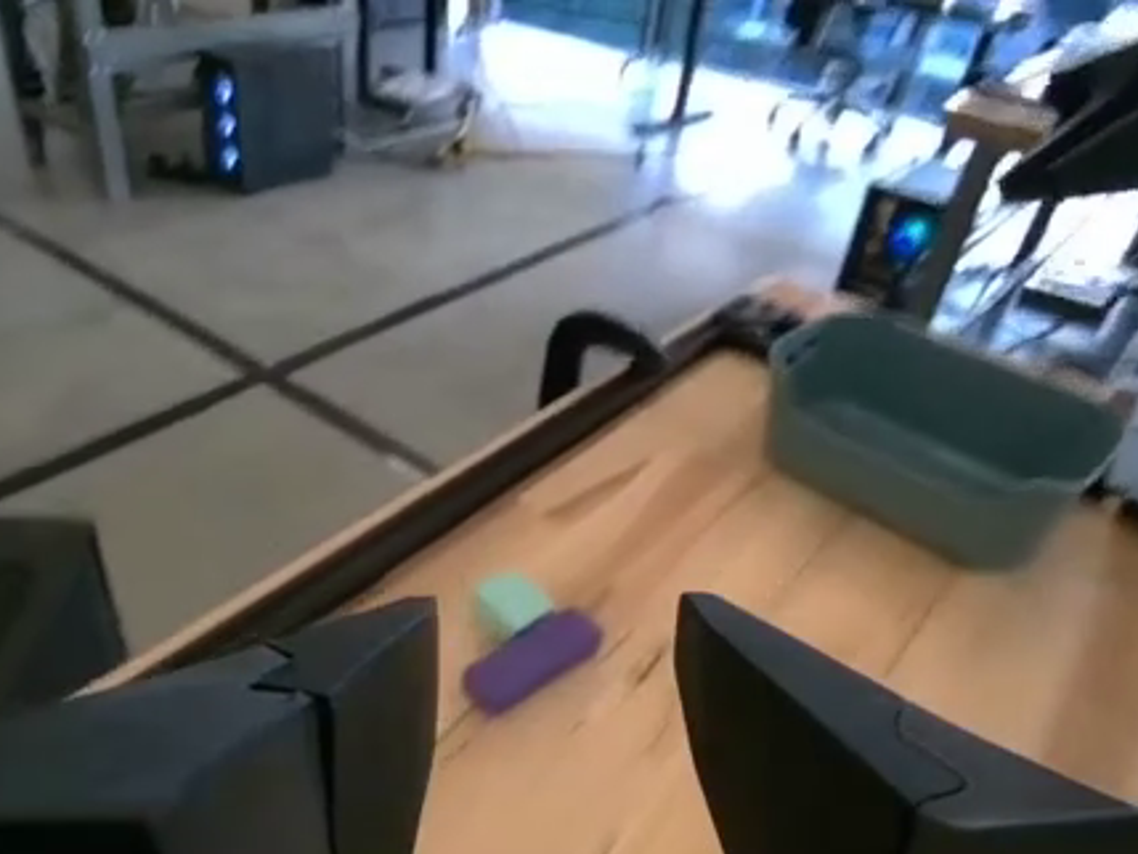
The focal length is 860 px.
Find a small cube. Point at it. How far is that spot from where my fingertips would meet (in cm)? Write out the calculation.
Where the fingertips would meet: pixel (557, 636), depth: about 11.0 cm
Small cube: pixel (513, 600), depth: about 45.5 cm
Forward = object depth - fingertip depth = 45.5 - 11.0 = 34.5 cm
Right of the fingertips: about 0.9 cm
Down from the fingertips: about 4.1 cm
Distance = sqrt(forward^2 + right^2 + down^2) = sqrt(34.5^2 + 0.9^2 + 4.1^2) = 34.8 cm
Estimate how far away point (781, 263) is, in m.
3.159
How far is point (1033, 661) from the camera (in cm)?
46.6
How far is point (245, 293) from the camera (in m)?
2.642
